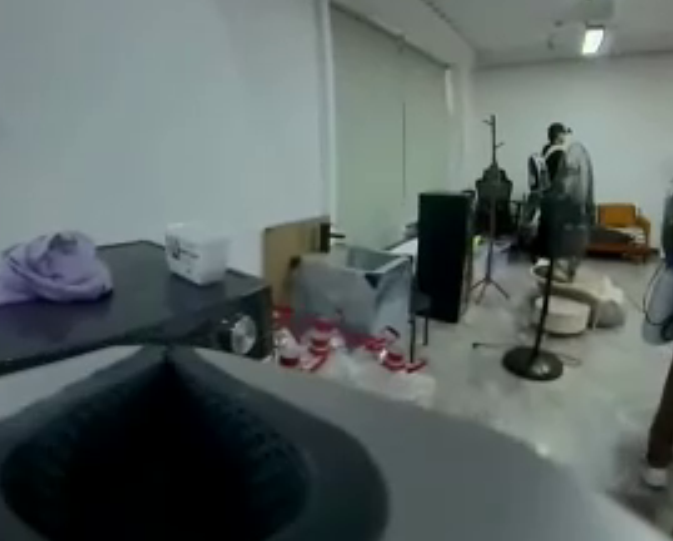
the spot at pixel <118, 93> depth value ... 3.6 ft
the spot at pixel <236, 78> distance from the spot at pixel <496, 271> ... 12.6 ft
the spot at pixel <376, 376> depth ... 4.6 ft
depth at the spot at pixel <374, 159> ... 11.0 ft
estimated 3D distance, the spot at pixel <118, 93> to the spot at pixel <511, 151> ... 17.6 ft
range to the spot at pixel <496, 271> ... 15.1 ft
